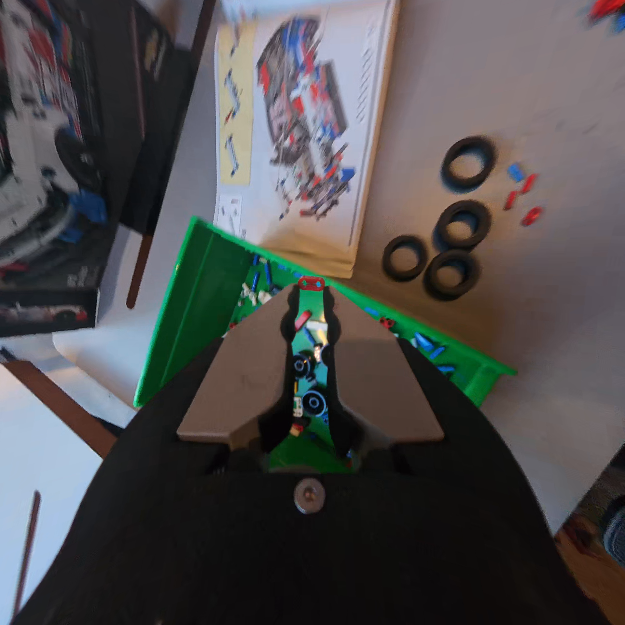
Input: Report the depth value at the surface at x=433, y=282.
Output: 25.0 centimetres
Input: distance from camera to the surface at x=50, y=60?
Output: 27.7 centimetres
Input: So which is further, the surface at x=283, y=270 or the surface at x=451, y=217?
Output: the surface at x=283, y=270
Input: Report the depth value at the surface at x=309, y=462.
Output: 29.4 centimetres
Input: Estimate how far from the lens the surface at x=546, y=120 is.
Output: 22.9 centimetres
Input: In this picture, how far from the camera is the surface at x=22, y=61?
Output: 26.2 centimetres
